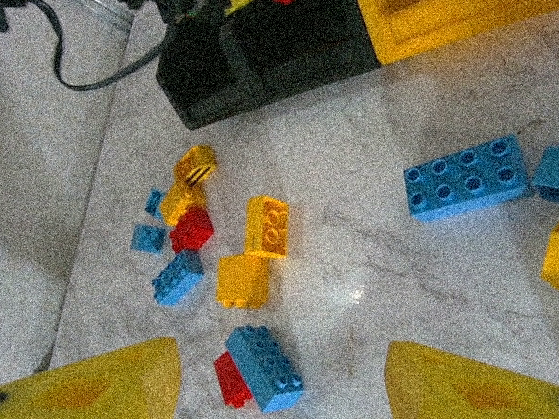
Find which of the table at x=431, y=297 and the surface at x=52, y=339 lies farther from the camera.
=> the surface at x=52, y=339
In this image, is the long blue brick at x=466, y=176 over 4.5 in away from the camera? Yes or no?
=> yes
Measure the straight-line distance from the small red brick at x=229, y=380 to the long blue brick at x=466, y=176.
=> 9.3 in
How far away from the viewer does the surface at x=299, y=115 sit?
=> 13.6 in
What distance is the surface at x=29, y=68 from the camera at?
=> 26.9 in
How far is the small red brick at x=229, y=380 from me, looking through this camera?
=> 11.8 in
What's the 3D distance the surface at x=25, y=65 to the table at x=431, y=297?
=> 31.2 in
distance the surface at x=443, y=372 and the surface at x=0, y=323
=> 30.7 in
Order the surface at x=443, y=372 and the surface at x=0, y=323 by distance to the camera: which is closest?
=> the surface at x=443, y=372
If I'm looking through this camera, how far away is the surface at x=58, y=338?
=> 24.5 in
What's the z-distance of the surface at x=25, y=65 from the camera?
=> 26.8 in
